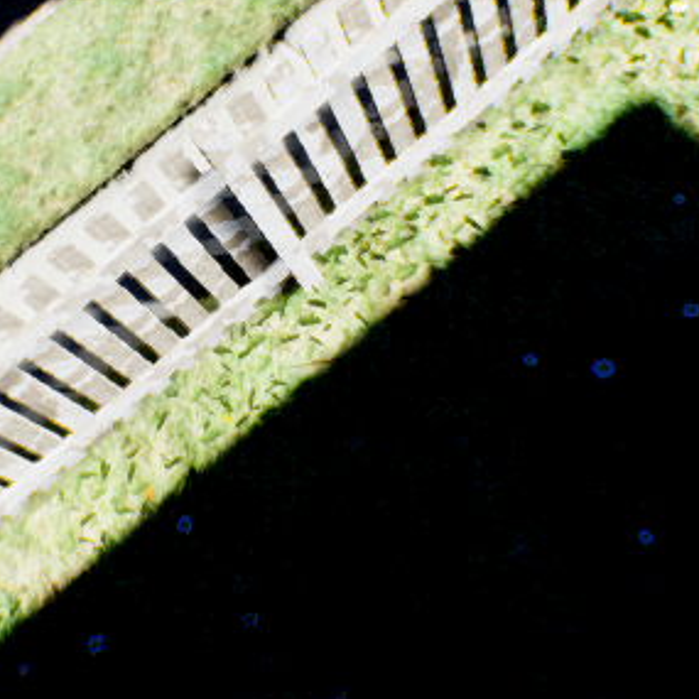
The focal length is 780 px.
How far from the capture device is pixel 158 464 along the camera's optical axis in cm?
397

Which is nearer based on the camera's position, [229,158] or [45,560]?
[229,158]

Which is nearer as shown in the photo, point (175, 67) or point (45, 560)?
point (45, 560)

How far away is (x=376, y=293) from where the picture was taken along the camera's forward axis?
4.01 m

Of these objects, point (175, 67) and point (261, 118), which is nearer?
point (261, 118)

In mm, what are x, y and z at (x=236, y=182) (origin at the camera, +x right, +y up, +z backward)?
(-477, 700, -3202)

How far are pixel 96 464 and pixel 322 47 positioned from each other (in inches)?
94.5

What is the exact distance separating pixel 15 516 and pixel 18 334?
138cm

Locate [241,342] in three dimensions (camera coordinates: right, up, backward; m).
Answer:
(-0.58, 0.05, -4.11)

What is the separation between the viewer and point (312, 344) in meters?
4.00

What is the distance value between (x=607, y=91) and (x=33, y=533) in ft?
12.1

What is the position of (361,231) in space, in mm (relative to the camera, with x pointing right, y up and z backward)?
(43, 619, -4104)

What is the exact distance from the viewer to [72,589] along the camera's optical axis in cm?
381

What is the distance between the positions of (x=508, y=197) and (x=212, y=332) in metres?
1.61

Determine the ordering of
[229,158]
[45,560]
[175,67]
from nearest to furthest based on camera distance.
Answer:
[229,158], [45,560], [175,67]

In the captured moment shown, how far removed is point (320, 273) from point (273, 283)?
0.26 m

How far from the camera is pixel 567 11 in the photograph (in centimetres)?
422

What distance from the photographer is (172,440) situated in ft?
13.1

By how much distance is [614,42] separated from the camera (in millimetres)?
4180

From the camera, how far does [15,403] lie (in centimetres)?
424

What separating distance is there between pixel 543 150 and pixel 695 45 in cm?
87

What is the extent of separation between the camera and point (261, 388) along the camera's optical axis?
3.98 meters

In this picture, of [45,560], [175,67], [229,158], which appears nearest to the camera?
[229,158]
